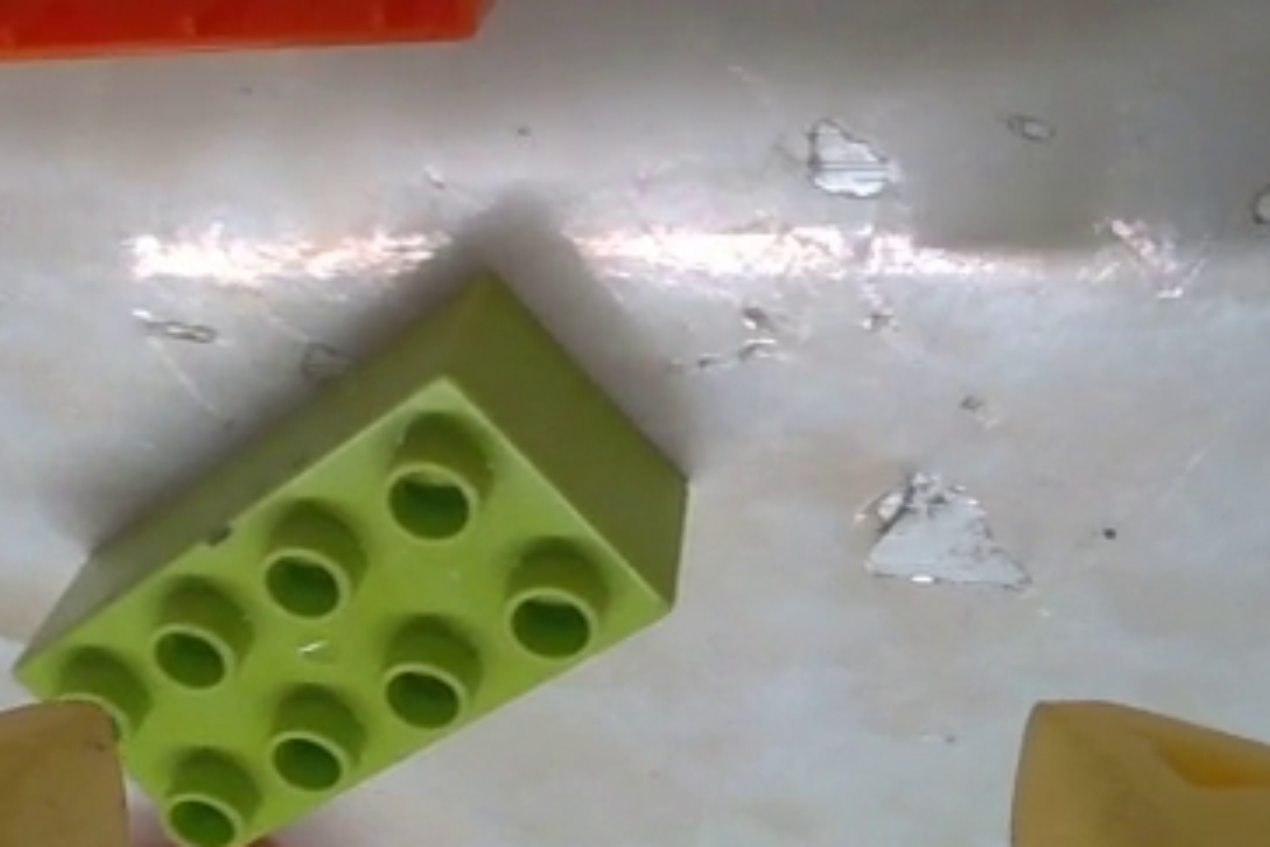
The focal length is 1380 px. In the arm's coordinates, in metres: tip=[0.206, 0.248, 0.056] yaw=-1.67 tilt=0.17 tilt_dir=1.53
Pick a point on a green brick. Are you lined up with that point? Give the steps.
Green brick: pixel (456, 530)
Spot straight below the gripper: (637, 452)
Error right in the picture ~ -0.014 m
Error up in the picture ~ -0.002 m
Picture right, in the arm's axes = (cos(yaw), sin(yaw)) = (cos(-1.67), sin(-1.67)) = (-0.099, -0.995)
Picture up, in the arm's axes = (-sin(yaw), cos(yaw)) = (0.995, -0.099)
Move = error right * picture right + error up * picture up = -0.014 * (-0.099, -0.995) + (-0.002) * (0.995, -0.099) = (-0.001, 0.014) m
Goal = tip + move = (0.206, 0.248) + (-0.001, 0.014) = (0.205, 0.262) m
Length of the move = sqrt((-0.001)**2 + 0.014**2) = 0.014 m
Lined up (within 0.02 m)? 0.014 < 0.02, so yes
